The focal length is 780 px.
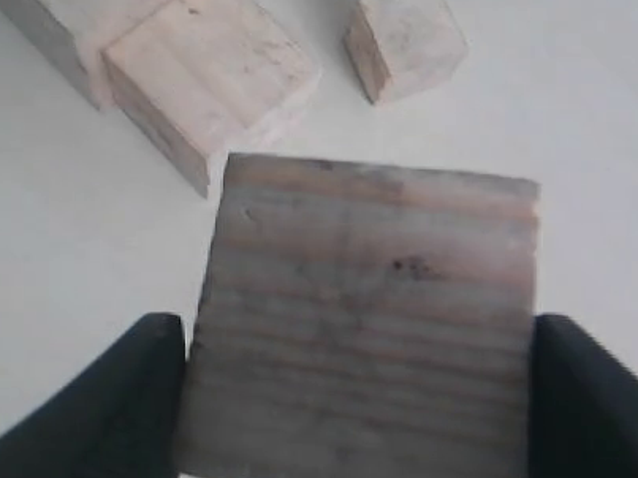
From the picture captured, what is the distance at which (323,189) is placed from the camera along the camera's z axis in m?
0.126

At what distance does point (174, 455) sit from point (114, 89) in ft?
0.780

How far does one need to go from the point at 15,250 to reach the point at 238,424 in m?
0.243

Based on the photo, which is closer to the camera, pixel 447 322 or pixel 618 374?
pixel 618 374

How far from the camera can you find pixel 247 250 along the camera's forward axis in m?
0.124

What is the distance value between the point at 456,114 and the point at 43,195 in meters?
0.190

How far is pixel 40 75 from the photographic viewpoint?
1.142ft

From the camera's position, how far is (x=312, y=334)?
0.121m

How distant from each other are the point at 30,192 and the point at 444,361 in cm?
26.4

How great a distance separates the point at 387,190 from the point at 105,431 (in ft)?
0.186

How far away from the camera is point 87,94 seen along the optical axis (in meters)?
0.334

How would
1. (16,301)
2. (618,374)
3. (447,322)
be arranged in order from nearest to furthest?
(618,374) < (447,322) < (16,301)

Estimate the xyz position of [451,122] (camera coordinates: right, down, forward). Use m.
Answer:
(0.064, -0.056, 0.368)

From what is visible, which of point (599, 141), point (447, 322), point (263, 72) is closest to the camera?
point (447, 322)

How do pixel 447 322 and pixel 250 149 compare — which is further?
pixel 250 149

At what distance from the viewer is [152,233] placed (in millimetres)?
340

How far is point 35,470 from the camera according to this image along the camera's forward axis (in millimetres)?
79

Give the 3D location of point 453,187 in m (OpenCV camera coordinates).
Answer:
(0.022, -0.008, 0.124)

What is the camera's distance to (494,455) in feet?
0.374

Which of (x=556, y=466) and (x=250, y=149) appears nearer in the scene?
(x=556, y=466)

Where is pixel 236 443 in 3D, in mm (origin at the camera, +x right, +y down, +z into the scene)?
(-12, 29, 118)

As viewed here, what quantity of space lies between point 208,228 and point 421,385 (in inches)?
9.31

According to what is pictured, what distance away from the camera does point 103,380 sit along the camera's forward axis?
9.7 centimetres
